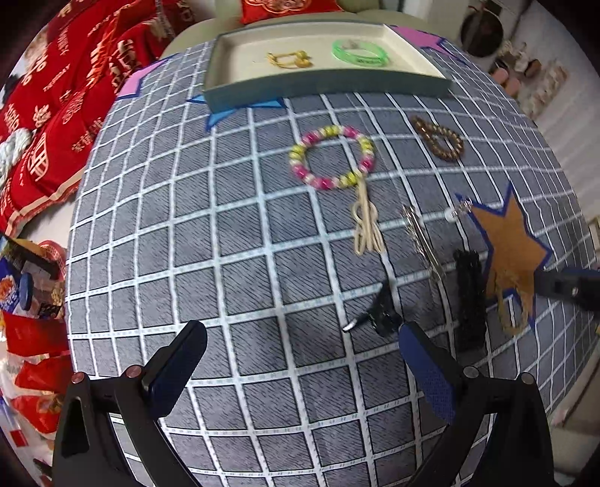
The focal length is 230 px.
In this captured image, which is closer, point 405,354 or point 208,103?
point 405,354

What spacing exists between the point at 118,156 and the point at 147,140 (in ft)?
0.155

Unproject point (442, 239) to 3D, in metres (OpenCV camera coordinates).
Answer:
(0.110, -0.014, 0.159)

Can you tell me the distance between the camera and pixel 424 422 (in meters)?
0.122

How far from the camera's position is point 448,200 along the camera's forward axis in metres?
0.168

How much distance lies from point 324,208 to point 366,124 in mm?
105

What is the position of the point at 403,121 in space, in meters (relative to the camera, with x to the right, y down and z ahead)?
(0.103, -0.139, 0.192)

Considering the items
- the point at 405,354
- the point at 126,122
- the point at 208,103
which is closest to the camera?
the point at 405,354

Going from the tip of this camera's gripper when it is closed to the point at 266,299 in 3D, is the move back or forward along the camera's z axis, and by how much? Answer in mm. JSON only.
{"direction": "forward", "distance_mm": 20}

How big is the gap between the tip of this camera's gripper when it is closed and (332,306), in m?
0.027

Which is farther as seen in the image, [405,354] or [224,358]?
[224,358]

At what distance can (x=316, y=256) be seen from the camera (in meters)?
0.157

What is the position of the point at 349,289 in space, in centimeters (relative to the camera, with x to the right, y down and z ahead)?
(3.1, 2.2, 15.1)

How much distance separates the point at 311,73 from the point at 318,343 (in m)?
0.238

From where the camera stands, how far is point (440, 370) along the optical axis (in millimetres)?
64

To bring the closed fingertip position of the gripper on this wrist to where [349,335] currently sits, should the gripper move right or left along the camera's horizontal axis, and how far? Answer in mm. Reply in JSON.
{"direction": "right", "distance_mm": 31}

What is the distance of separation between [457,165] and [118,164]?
1.221ft

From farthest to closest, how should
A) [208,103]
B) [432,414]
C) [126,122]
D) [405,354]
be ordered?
[126,122] → [208,103] → [432,414] → [405,354]

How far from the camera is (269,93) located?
0.635 feet

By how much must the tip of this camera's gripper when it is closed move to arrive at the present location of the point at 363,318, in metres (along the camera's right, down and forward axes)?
(0.040, 0.006, 0.015)

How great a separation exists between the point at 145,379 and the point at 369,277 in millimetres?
139

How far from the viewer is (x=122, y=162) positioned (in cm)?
19.4

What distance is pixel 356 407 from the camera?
5.12 inches

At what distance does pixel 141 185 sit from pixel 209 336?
161 millimetres

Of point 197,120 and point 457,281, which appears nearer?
point 457,281

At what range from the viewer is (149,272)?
0.158 m

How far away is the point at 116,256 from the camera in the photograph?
0.534 ft
